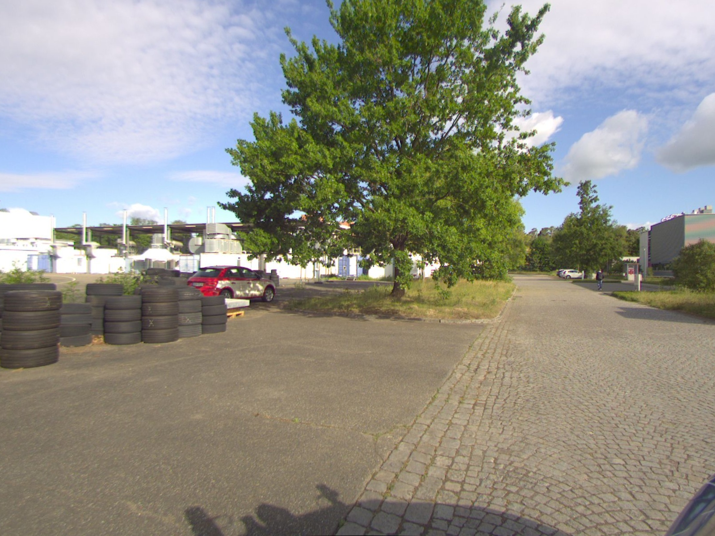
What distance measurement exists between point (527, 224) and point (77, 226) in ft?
221

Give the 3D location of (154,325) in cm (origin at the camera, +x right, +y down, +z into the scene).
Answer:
(-390, 107, 862)

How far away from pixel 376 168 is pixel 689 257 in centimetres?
2446

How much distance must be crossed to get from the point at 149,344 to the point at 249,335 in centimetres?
189

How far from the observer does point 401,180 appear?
39.2 ft

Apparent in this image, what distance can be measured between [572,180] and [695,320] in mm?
5227

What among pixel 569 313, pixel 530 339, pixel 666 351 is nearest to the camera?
pixel 666 351

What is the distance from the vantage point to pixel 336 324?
11.3 m

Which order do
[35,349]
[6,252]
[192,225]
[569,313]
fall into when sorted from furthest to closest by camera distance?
[6,252] → [192,225] → [569,313] → [35,349]

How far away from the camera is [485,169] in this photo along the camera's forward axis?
43.7ft

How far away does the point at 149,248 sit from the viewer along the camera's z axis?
61916 mm

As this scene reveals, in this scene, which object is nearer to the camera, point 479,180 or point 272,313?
point 479,180

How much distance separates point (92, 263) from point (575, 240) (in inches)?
2786

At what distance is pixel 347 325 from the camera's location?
36.4ft

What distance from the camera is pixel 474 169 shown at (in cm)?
1309

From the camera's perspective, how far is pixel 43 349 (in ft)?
20.7

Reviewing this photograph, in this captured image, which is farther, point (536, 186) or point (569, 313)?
point (569, 313)

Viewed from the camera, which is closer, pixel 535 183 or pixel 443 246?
pixel 443 246

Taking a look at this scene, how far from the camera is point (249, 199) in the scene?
14650 mm

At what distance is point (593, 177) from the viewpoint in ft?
203

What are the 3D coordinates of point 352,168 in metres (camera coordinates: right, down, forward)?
(-0.15, -2.84, 13.08)

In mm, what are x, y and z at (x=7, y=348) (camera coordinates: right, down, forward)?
(-4805, 1060, 6175)

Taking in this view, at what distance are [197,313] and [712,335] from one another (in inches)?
449
